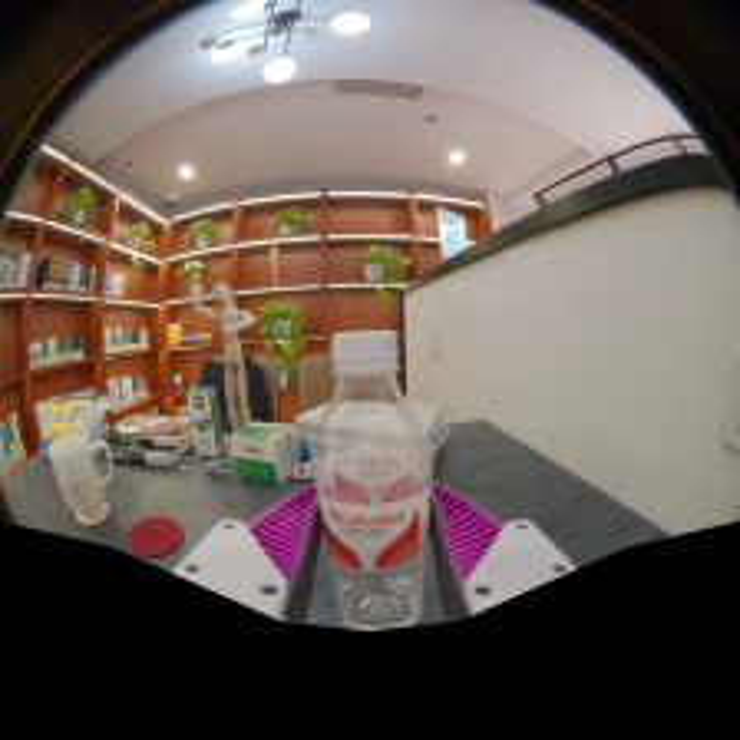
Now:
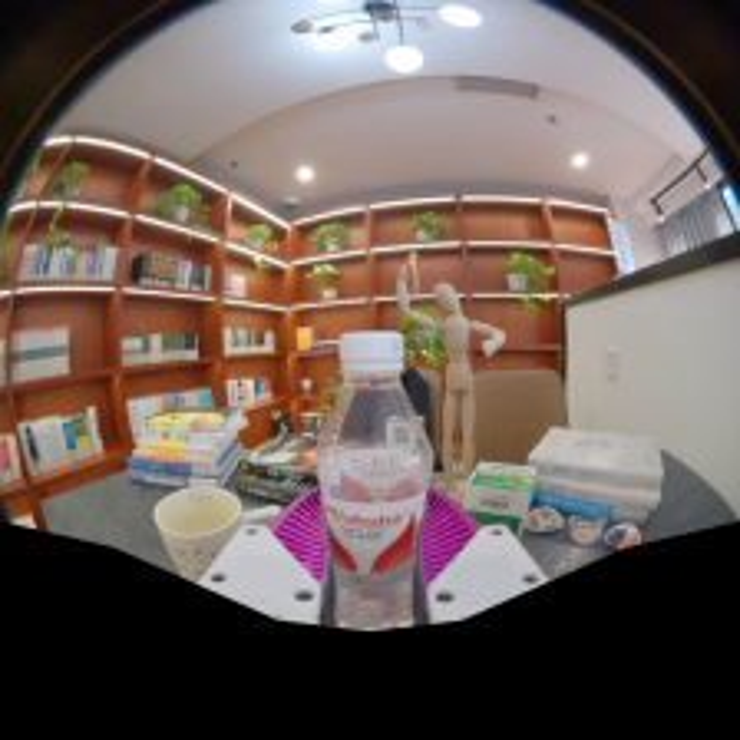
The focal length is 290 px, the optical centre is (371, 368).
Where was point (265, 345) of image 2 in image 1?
[140, 342]
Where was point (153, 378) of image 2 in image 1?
[51, 380]
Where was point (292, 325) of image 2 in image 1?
[163, 321]
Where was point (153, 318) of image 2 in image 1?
[51, 321]
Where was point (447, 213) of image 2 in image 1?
[312, 208]
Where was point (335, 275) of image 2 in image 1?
[202, 271]
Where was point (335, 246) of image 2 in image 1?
[204, 242]
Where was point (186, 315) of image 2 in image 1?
[75, 316]
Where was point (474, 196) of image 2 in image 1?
[339, 192]
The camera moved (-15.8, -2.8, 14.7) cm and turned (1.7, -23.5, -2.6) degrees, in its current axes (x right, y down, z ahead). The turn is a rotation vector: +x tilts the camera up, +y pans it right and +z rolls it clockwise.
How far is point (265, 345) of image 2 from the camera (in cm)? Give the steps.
In image 1: (140, 342)
Lens distortion: too large to triangulate
Estimated depth ≈ 238.7 cm
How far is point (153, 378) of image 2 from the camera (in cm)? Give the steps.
In image 1: (51, 380)
Lens distortion: too large to triangulate
Estimated depth ≈ 138.4 cm
